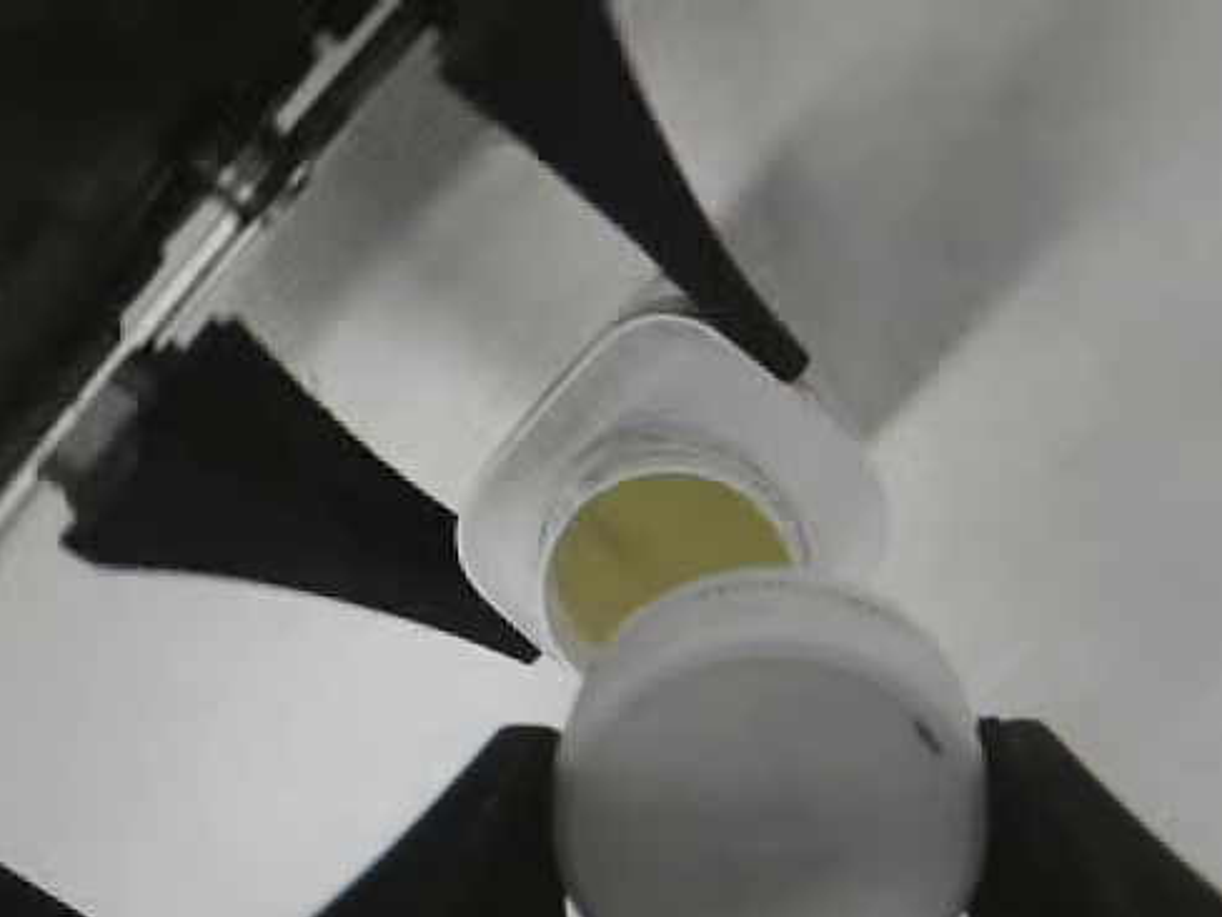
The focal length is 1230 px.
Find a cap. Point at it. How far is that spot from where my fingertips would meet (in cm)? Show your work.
Where the fingertips would meet: at (772, 813), depth ≈ 12.1 cm
Cap: at (772, 823), depth ≈ 10.4 cm
Ahead = object depth - fingertip depth = 10.4 - 12.1 = -1.7 cm
Right of the fingertips ≈ 0.0 cm
Down from the fingertips ≈ -0.3 cm
Total distance = √(ahead² + right² + down²) = √((-1.7)² + 0.0² + (-0.3)²) = 1.7 cm
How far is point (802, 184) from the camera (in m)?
0.264
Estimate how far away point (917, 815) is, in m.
0.104
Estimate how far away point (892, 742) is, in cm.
10.2
